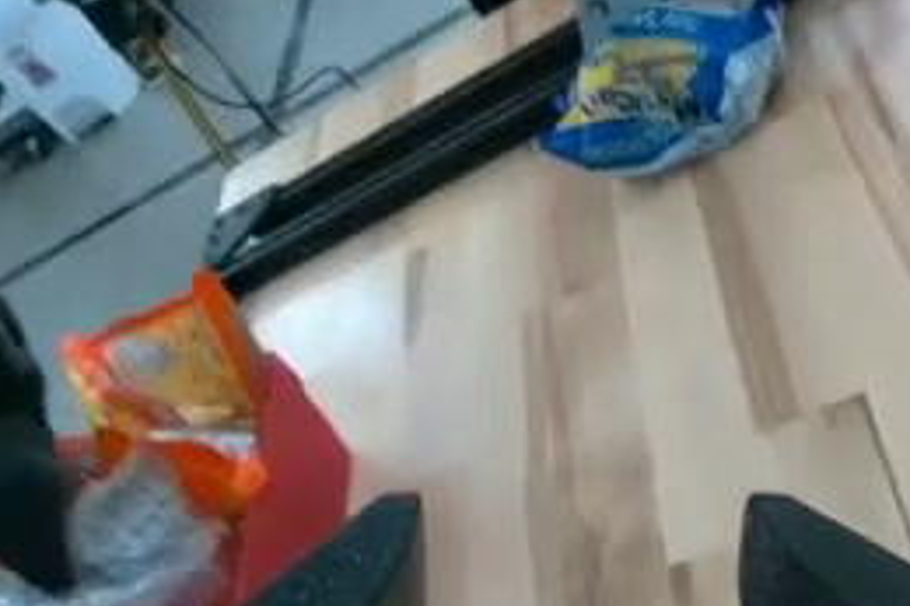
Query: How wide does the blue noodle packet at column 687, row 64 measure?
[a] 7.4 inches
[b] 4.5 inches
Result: [b]
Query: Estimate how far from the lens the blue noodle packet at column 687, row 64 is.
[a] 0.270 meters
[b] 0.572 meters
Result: [b]
